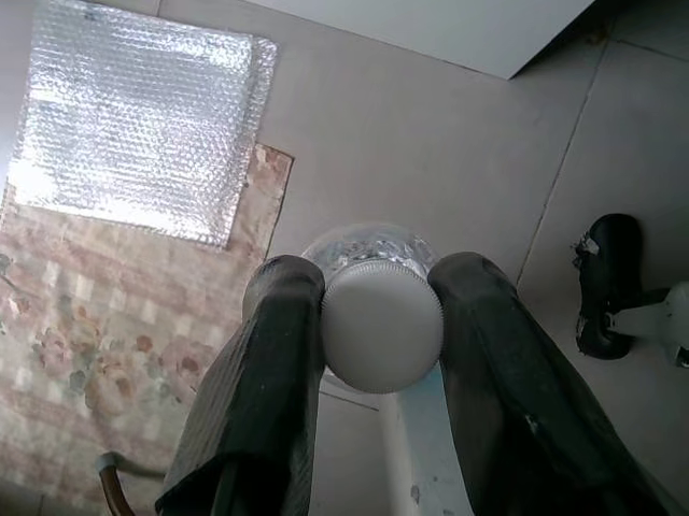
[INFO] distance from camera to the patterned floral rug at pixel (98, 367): 26.7 inches
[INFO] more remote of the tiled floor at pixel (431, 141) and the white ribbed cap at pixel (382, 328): the tiled floor
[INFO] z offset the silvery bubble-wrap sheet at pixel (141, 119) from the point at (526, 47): 5.0 inches
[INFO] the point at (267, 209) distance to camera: 24.3 inches
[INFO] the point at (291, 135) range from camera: 23.6 inches
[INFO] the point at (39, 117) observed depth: 23.6 inches
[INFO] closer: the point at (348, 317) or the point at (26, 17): the point at (348, 317)
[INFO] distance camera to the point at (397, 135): 23.5 inches
